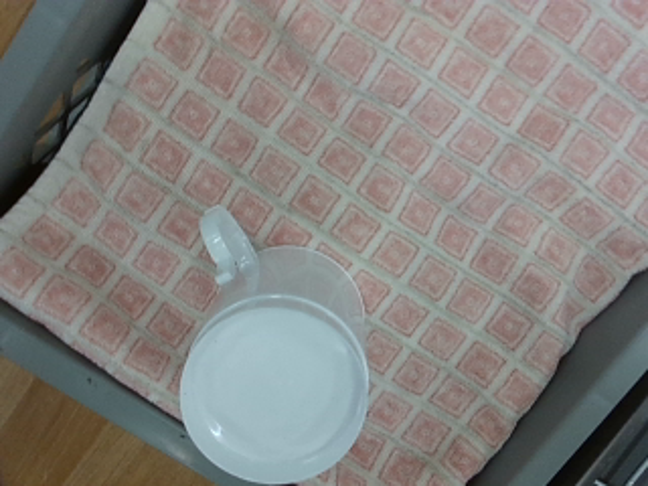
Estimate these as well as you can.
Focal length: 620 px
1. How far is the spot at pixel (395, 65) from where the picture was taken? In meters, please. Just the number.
0.274
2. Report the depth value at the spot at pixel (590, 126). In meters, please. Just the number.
0.281
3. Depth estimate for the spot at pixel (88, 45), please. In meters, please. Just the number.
0.269
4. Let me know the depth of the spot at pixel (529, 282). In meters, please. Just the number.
0.293
